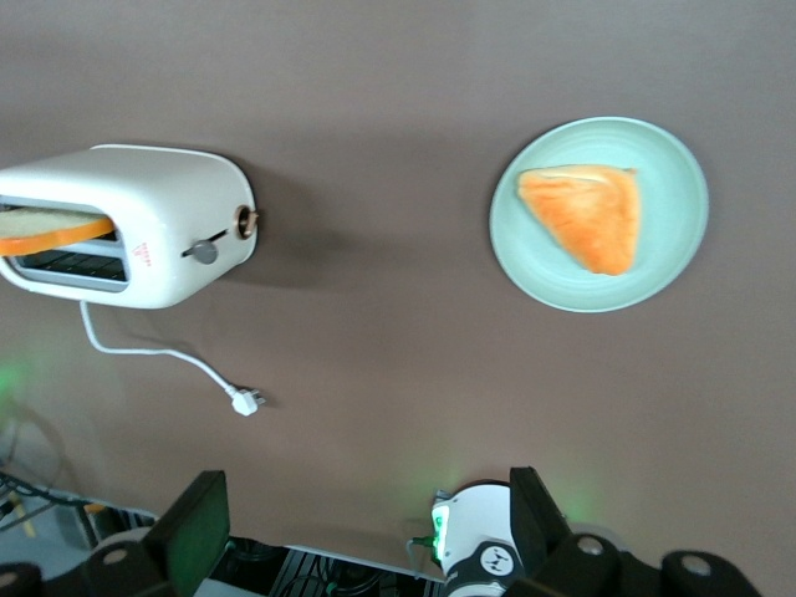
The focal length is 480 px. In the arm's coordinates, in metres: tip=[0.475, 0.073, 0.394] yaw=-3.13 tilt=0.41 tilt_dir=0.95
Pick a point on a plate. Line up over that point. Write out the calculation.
Plate: at (669, 177)
Going straight down, the gripper lands at: (488, 187)
Offset right in the picture ≈ 0.171 m
Offset up in the picture ≈ 0.017 m
Picture right, in the arm's axes = (cos(yaw), sin(yaw)) = (cos(-3.13), sin(-3.13)) = (-1.000, -0.012)
Picture up, in the arm's axes = (-sin(yaw), cos(yaw)) = (0.012, -1.000)
Move = offset right · picture right + offset up · picture up = 0.171 · (-1.000, -0.012) + 0.017 · (0.012, -1.000) = (-0.171, -0.019) m
New position = tip + move = (0.475, 0.073) + (-0.171, -0.019) = (0.304, 0.054) m
Distance to move = √((-0.171)² + (-0.019)²) = 0.172 m
Lined up before moving (within 0.02 m)? 0.172 ≥ 0.02, so no
